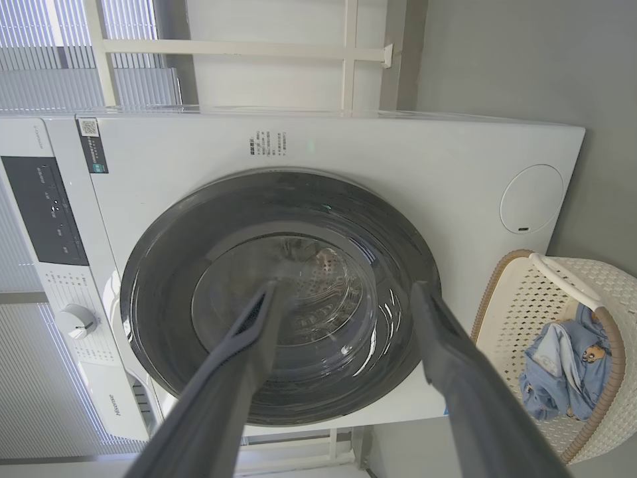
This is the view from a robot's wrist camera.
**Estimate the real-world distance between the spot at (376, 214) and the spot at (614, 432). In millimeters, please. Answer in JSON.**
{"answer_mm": 383}

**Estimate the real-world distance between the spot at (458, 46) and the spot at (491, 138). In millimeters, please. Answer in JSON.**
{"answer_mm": 604}

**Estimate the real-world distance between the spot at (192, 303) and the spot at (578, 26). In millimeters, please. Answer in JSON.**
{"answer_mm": 736}

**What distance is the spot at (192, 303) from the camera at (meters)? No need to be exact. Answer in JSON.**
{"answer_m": 0.51}

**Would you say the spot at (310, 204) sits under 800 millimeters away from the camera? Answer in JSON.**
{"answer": true}

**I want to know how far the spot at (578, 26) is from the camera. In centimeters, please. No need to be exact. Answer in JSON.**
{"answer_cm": 47}

